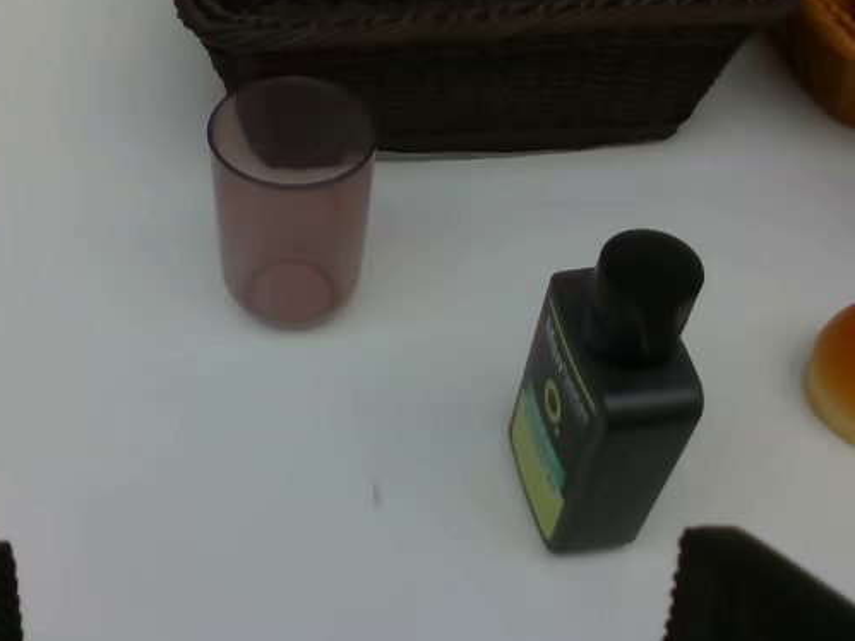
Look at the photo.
The dark grey pump bottle at (609, 410) has a depth from the camera of 0.332 m.
Centering the tool tip on the dark grey pump bottle at (609, 410) calls for a sideways translation of 0.091 m right.
Depth-wise, along the approach, the label at (547, 439) lies in front of the fingers by 0.233 m.
The side offset from the fingertips to the label at (547, 439) works out to 0.084 m right.
